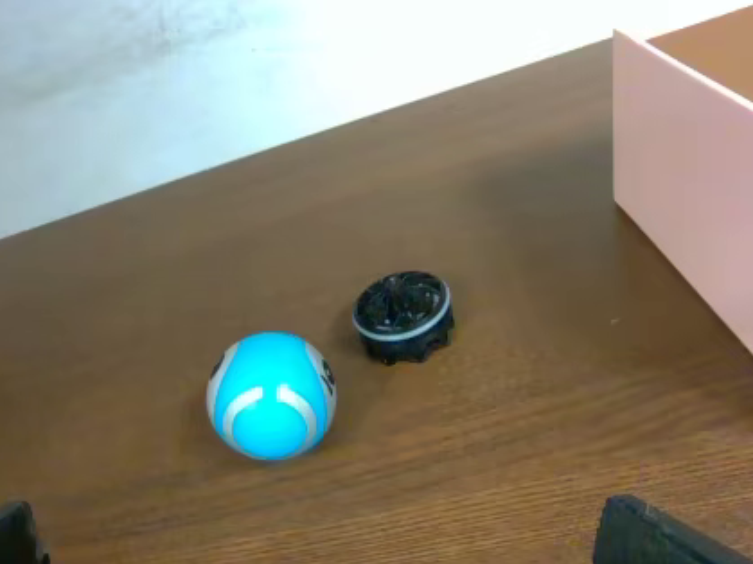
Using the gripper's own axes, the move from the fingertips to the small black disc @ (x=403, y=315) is 1.6 in to the right, 2.3 in down and 8.1 in forward.
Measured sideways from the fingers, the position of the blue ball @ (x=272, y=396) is 0.9 in to the left.
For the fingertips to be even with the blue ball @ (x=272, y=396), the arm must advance 5.5 in.
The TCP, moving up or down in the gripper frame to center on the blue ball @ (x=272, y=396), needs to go 2.6 in down.
